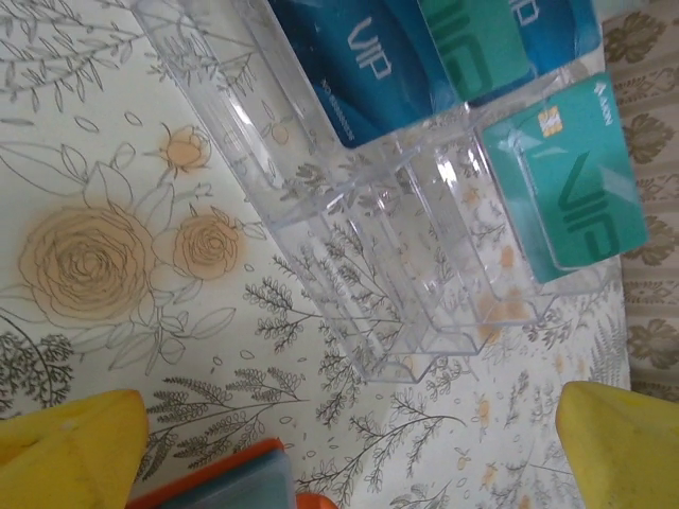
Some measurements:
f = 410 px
Input: The teal card located at 559,159 is to the right of the end effector, true? Return JSON.
Output: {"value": true}
Input: Ignoring left-right and up-down, how far ahead of the fingers along the gripper's axis is the teal card located at 559,159? Answer in meters. A rough figure will do. Return JSON.
Output: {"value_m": 0.11}
Input: I need to point straight at the thin blue credit card located at 366,53. How much left/right, how much up/down? Answer in meters. A rough figure will do. Return JSON. Use signs: + is right and up.
Output: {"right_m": 0.01, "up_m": 0.07}
Input: If the hand keeps moving straight where it points, how far until the fingertips are level with the thin blue credit card located at 366,53? Answer in meters. A rough figure will do. Return JSON.
Output: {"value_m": 0.11}
Input: in gripper-cam coordinates, is the teal card located at 559,159 an up move or a down move? Return JSON.
Output: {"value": "up"}
